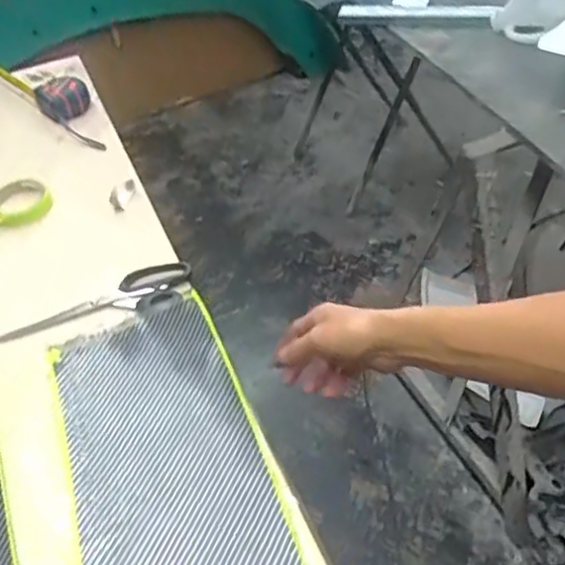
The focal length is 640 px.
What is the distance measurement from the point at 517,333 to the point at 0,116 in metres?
0.98

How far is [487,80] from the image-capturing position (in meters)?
1.10

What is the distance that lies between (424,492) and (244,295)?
778 millimetres

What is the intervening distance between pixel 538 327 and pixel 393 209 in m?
1.69

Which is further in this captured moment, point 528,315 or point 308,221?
point 308,221

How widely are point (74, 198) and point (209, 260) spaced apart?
1231 mm

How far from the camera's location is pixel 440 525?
1.39 metres

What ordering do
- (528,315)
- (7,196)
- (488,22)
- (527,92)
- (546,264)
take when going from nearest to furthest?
(528,315) → (7,196) → (527,92) → (488,22) → (546,264)

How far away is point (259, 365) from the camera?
1.83 m

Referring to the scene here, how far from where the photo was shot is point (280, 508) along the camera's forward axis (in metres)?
0.56

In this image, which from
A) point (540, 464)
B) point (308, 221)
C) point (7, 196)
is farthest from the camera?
point (308, 221)

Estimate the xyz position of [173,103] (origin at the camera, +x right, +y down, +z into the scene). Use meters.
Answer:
(-0.438, -0.723, 2.719)

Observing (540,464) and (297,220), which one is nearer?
(540,464)

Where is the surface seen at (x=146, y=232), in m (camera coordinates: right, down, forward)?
(-0.179, -0.065, 0.867)

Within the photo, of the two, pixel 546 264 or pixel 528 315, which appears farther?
pixel 546 264

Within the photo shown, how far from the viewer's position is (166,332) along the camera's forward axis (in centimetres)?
74.3

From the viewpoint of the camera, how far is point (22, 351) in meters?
0.74

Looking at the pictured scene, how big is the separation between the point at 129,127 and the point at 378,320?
98.09 inches

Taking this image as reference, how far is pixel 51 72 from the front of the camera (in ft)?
3.92

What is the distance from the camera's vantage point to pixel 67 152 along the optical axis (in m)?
1.01

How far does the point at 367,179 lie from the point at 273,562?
1.77m

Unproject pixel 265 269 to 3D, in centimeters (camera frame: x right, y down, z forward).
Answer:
(-5.0, -3.8, 191.8)

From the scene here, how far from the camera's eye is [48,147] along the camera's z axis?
1029mm
